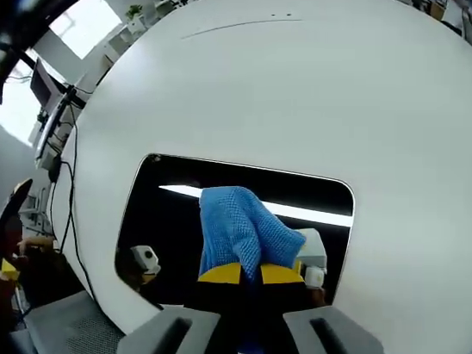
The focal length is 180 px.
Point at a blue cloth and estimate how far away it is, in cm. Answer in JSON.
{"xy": [243, 232], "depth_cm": 10.6}
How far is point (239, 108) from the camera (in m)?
0.184
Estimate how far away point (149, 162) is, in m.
0.195
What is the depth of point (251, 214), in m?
0.112
